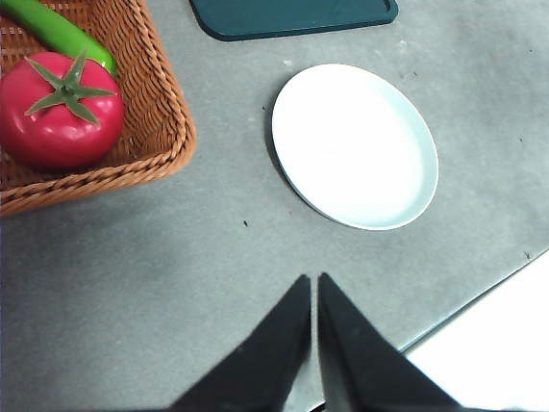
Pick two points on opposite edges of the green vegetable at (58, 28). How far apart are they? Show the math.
Actual size: about 2.5 cm
Edge pixels: (47, 45), (65, 18)
Apparent size = sqrt((65 - 47)^2 + (45 - 18)^2) = 32 px
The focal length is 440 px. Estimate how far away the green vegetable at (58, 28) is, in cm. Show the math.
Depth = focal length * actual size / apparent size = 440 * 2.5 / 32 = 34.4 cm
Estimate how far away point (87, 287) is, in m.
0.308
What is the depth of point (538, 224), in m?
0.521
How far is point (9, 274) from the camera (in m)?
0.292
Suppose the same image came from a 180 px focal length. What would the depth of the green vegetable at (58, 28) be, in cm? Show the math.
Depth = focal length * actual size / apparent size = 180 * 2.5 / 32 = 14.1 cm
